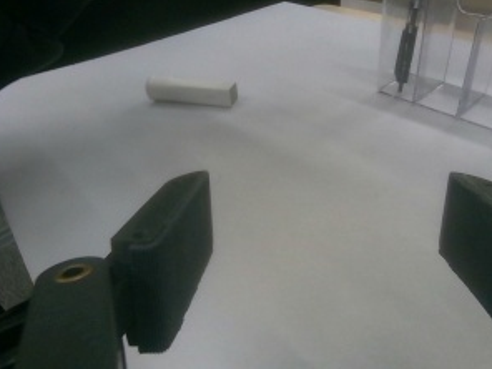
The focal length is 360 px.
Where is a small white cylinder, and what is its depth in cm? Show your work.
Position in the image: (191, 92)
Endpoints: (146, 89), (236, 95)
Size in the image = sqrt((236 - 146)^2 + (95 - 89)^2) = 90 px
True size: about 9.2 cm
Distance = focal length * true size / size in the image = 360 * 9.2 / 90 = 36.8 cm
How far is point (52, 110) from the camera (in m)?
0.36
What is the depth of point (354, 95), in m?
0.35
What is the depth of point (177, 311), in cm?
7.4
